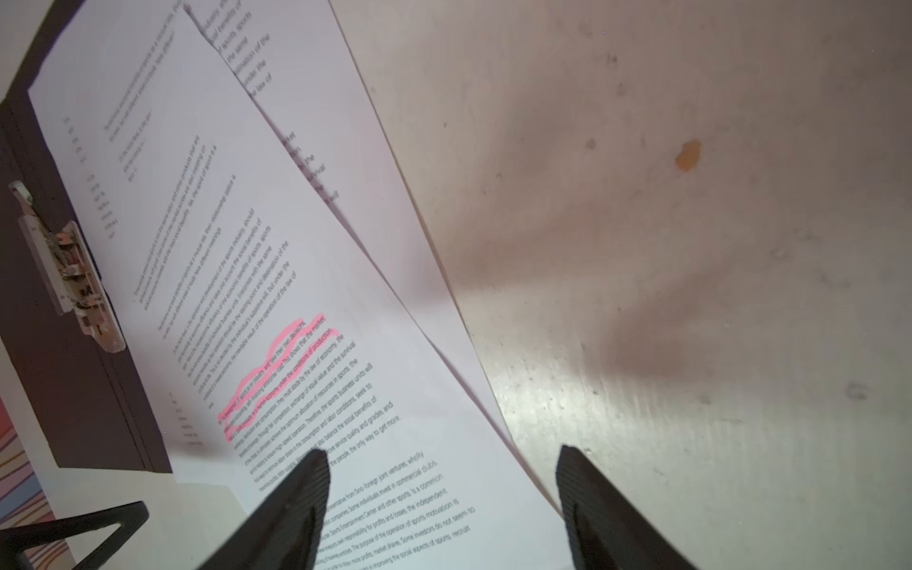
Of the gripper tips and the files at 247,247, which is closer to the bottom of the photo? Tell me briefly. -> The gripper tips are nearer the bottom of the photo than the files at 247,247.
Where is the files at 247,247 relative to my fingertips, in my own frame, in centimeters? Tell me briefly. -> The move is 10.4 cm left, 2.5 cm up and 10.6 cm forward.
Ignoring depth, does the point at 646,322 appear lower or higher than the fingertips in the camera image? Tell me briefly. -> In the camera image, the point at 646,322 appears higher than the fingertips.
